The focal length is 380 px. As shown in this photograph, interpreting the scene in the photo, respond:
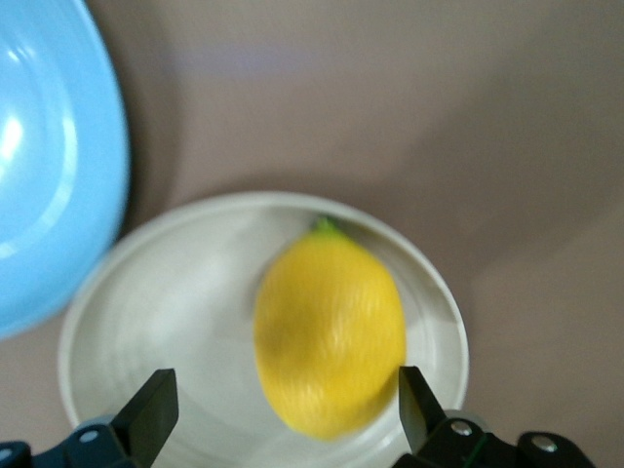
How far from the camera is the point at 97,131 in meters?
0.146

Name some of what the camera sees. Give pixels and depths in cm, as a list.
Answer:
- plate [127,293]: 17.8 cm
- lemon [329,337]: 14.2 cm

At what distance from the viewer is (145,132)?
0.157 metres

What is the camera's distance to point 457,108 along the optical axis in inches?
6.15

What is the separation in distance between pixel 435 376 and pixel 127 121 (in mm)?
196

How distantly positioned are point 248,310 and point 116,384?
0.261 ft

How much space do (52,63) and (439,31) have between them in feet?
0.481

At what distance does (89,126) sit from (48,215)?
0.047m

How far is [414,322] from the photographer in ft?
0.642

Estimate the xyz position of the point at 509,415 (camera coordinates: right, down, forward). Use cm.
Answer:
(11.9, 11.0, 22.8)

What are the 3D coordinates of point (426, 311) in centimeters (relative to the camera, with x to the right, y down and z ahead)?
(5.7, 3.9, 19.1)

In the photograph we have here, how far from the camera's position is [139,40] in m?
0.144

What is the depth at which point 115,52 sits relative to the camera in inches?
5.71

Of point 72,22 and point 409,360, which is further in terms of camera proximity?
point 409,360

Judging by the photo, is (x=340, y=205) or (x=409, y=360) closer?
(x=340, y=205)

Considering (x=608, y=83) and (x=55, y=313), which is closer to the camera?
(x=608, y=83)

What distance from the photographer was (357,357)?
14.4cm

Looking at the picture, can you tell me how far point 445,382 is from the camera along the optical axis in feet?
0.663
